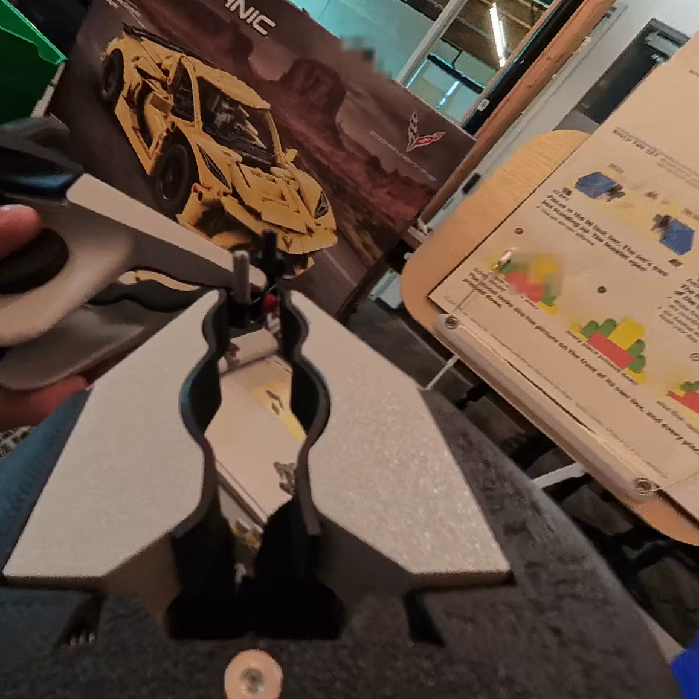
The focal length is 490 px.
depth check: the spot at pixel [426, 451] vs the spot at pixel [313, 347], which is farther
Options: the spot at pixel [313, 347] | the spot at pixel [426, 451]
the spot at pixel [313, 347]
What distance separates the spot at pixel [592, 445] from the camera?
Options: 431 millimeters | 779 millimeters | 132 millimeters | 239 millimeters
431 millimeters
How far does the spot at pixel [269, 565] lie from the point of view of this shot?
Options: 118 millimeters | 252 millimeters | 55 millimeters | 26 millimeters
252 millimeters
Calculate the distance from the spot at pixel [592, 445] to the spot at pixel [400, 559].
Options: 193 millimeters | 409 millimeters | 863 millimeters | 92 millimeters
409 millimeters
